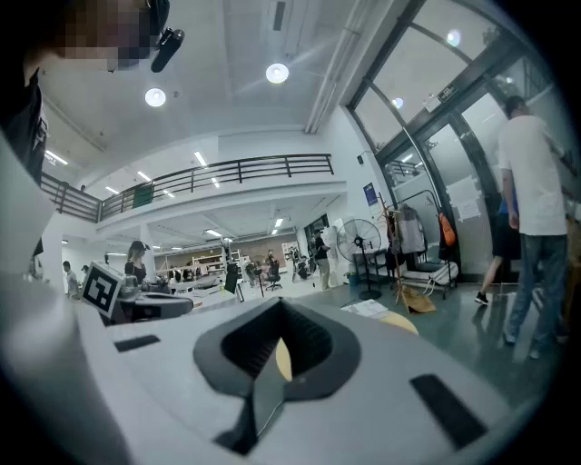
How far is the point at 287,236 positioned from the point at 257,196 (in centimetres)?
292.4

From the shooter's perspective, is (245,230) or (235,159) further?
(245,230)

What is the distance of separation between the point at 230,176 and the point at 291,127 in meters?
2.75

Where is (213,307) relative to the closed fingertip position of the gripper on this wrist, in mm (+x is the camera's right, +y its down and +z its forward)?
(-700, 719, 1089)

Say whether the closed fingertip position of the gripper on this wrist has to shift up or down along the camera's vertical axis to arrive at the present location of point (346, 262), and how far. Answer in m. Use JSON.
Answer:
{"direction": "down", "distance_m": 0.748}

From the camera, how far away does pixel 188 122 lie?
8.895 ft

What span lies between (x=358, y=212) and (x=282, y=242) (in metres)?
3.19

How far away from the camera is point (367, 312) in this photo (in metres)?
0.57

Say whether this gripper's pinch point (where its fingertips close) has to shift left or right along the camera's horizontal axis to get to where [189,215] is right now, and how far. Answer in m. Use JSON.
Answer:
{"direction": "left", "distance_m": 2.149}

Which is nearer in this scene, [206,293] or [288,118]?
[206,293]

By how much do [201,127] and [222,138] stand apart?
72.8 centimetres

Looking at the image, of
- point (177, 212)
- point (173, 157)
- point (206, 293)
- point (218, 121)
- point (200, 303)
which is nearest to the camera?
point (200, 303)

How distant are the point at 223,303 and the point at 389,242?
295.6cm

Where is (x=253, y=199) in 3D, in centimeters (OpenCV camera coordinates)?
(-67.1, -73.1, 300.0)

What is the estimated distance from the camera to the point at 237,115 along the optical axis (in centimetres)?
309.6

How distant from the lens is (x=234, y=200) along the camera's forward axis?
9.526ft

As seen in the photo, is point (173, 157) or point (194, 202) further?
point (173, 157)

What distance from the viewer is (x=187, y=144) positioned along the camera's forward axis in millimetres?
3365

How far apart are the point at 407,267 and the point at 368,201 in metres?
1.70

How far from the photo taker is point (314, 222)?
18.382 ft

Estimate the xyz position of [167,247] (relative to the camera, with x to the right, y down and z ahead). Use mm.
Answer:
(-4641, 637, 4482)

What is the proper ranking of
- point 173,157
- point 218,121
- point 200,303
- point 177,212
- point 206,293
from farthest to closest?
point 173,157 → point 218,121 → point 177,212 → point 206,293 → point 200,303

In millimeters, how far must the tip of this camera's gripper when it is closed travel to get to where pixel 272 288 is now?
5129

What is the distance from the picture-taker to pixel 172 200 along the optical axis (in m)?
2.58

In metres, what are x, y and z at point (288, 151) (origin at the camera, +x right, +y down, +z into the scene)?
(0.148, -2.447, 3.791)

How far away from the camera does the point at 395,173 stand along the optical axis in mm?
2273

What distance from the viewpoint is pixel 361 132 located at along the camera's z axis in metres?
2.72
